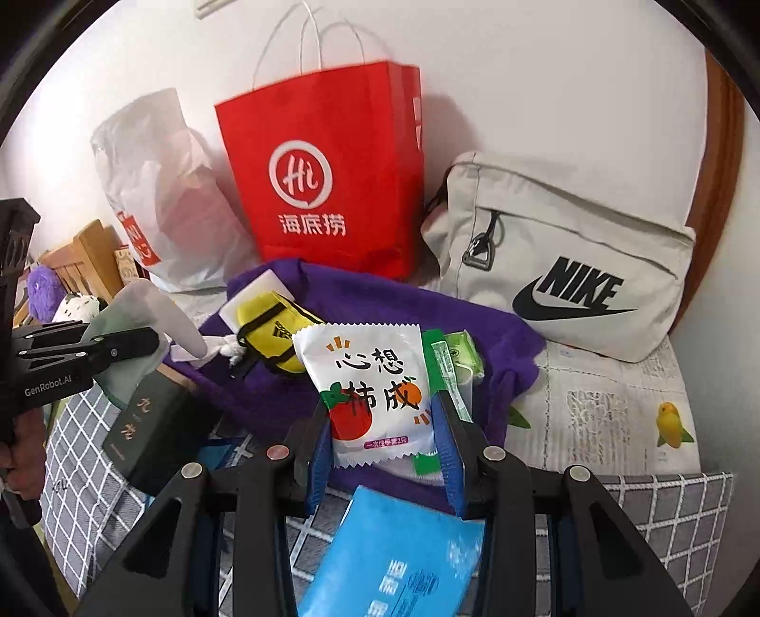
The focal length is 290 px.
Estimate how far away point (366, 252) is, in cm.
34.2
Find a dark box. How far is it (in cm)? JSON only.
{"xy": [167, 420], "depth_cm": 19.2}
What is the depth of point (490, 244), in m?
0.28
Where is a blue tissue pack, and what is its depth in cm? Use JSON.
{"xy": [397, 557], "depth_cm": 12.5}
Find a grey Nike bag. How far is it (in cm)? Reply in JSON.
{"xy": [518, 238], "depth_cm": 26.2}
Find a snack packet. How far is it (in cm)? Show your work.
Location: (368, 373)
Opposite edges: (321, 397), (427, 380)
Apparent span = sqrt((427 - 321)^2 + (397 - 380)^2) = 107 px
Real span ≈ 4.4 cm
Distance from the camera = focal length * real span / apparent span = 290 * 4.4 / 107 = 11.9 cm
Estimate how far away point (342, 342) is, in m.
0.12
